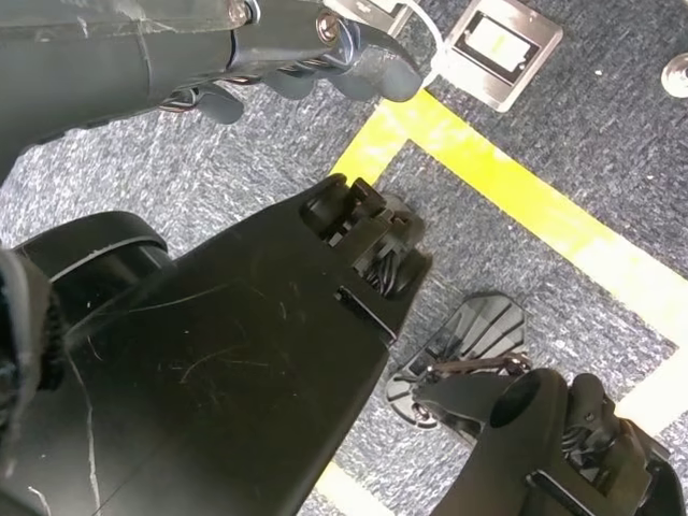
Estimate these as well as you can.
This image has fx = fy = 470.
the point at <158, 290> camera depth: 0.146 m.
farther of the point at <684, 303> and the point at <177, 455>: The point at <684, 303>.
proximity winner the point at <170, 385> vs the point at <228, 303>: The point at <170, 385>.
the point at <300, 139> depth value: 0.727 m.
